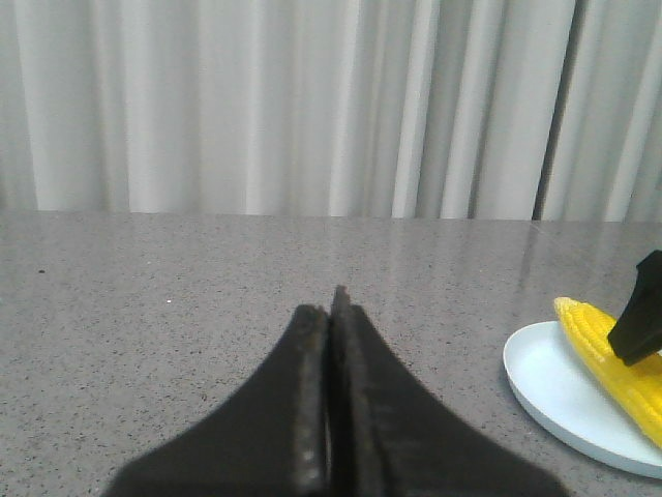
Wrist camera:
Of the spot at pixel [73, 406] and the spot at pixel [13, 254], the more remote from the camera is the spot at pixel [13, 254].
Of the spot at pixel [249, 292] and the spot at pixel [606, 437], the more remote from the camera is the spot at pixel [249, 292].
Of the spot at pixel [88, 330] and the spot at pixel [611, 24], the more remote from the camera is the spot at pixel [611, 24].
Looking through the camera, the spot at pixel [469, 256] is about 27 inches away.
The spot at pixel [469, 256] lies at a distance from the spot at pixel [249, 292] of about 12 inches.
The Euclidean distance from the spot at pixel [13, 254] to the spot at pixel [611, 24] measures 35 inches.
